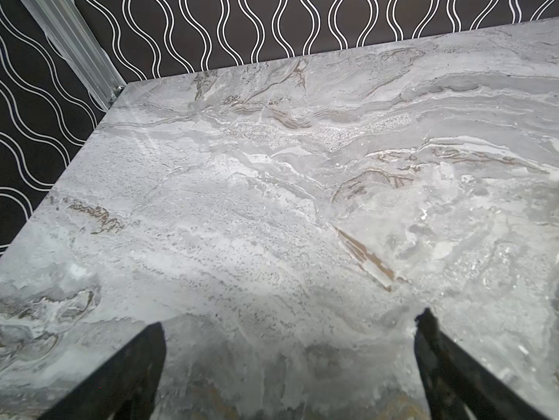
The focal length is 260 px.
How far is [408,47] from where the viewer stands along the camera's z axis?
317 millimetres

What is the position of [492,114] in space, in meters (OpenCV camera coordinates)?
(0.195, -0.082, 0.222)

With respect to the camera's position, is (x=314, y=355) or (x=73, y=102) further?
(x=73, y=102)

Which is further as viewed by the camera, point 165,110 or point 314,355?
point 165,110

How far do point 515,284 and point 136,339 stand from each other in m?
0.189

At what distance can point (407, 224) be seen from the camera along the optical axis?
0.177 metres

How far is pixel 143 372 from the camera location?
85mm

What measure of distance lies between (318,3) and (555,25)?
0.970ft

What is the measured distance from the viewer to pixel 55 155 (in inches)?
14.16

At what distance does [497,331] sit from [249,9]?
0.428 metres

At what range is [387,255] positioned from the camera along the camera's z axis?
168 millimetres

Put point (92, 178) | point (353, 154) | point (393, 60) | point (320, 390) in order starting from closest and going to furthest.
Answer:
point (320, 390) → point (353, 154) → point (92, 178) → point (393, 60)

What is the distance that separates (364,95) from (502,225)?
17.8 cm

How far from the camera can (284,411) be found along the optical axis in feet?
0.440

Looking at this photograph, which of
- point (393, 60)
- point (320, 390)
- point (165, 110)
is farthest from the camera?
point (165, 110)

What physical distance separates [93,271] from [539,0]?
1.951ft

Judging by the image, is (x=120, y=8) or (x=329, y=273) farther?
(x=120, y=8)

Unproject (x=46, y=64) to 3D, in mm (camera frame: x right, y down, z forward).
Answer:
(-314, -185, 357)

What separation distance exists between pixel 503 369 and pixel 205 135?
0.960 ft

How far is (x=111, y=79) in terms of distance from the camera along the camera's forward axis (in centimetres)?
43.5

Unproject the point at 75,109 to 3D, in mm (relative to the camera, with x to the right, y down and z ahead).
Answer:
(-303, -141, 394)

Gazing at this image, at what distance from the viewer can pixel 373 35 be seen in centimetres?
36.5

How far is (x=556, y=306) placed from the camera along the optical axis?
133mm
